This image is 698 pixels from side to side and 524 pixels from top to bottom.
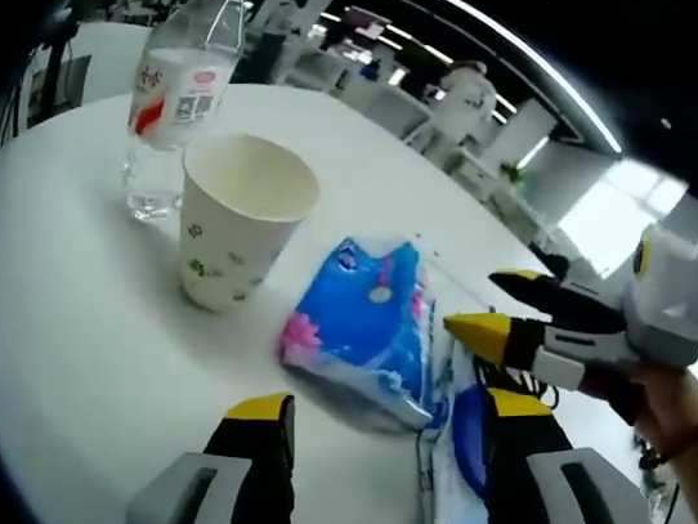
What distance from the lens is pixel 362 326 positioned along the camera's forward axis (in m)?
0.171

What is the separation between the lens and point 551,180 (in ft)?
12.666

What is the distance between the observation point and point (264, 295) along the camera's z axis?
16.9 centimetres

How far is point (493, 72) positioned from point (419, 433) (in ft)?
19.499

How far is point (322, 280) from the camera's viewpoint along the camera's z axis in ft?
0.651

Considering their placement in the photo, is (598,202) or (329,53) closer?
(329,53)

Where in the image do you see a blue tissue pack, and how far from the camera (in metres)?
[365,330], 0.168 metres

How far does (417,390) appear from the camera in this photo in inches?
5.91

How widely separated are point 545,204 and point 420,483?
5000 mm

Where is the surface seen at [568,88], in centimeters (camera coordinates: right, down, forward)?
(279.9, -244.0, 218.3)

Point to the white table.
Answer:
(83, 336)

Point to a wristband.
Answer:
[692,440]

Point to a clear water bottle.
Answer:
(179,90)

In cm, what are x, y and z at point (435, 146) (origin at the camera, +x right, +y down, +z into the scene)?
(76.1, -106.6, 223.8)

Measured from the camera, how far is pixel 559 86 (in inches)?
108.73

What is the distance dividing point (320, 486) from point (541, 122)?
233.91 inches

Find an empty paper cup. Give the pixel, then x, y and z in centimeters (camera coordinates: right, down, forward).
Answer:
(245,218), at (-3.6, -1.5, 9.0)

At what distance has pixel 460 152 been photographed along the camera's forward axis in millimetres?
2444

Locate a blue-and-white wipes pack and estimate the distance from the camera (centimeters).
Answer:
(455, 484), 11.8 centimeters

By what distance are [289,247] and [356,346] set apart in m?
0.098

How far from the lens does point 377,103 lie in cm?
125.3

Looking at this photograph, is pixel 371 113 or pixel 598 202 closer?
pixel 371 113

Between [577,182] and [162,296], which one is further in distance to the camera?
[577,182]
